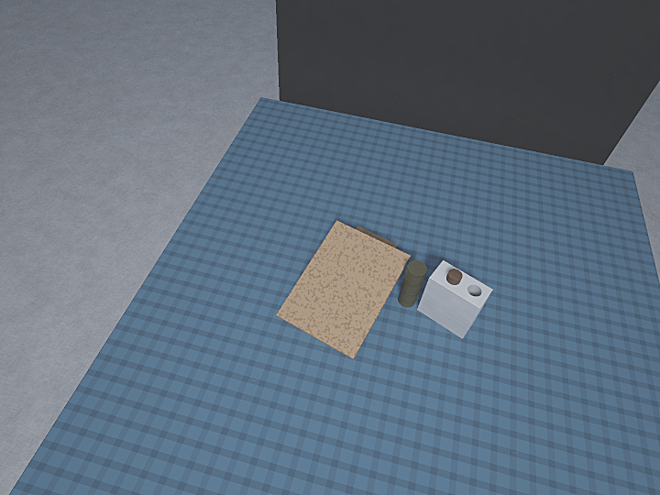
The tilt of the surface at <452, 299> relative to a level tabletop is 90 deg.
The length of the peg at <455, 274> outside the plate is 0.01 meters.
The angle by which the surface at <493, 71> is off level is 90 deg.
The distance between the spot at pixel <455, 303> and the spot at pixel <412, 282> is 0.05 meters.
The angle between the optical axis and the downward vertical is 39 deg.
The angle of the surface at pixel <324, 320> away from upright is 74 deg.
